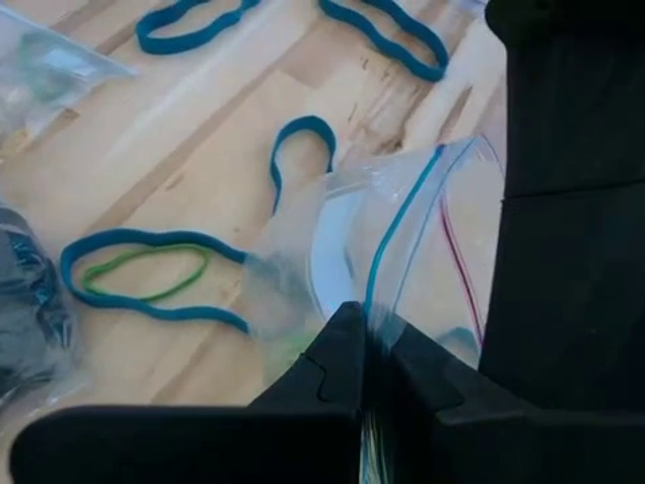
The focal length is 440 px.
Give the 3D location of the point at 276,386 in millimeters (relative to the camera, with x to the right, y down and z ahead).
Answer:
(-7, 21, 63)

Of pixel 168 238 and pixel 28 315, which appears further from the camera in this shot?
pixel 168 238

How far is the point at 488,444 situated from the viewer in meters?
0.040

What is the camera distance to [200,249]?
0.290m

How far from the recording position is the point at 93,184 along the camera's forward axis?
0.298 meters

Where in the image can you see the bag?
(393,256)

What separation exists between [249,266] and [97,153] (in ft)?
0.465

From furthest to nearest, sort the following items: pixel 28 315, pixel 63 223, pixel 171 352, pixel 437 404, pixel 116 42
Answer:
pixel 116 42
pixel 63 223
pixel 171 352
pixel 28 315
pixel 437 404

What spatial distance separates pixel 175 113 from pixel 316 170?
0.120m

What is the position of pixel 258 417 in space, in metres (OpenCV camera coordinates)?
(-0.005, 0.014, 0.035)

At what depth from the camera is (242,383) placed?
255mm

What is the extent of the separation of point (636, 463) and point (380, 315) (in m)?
0.059

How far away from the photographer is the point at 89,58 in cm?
34.9

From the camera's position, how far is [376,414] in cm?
8.4

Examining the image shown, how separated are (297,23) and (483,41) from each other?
0.196 meters

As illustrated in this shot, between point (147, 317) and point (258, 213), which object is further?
point (258, 213)

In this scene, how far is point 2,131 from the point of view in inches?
12.00

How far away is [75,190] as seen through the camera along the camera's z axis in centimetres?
29.4
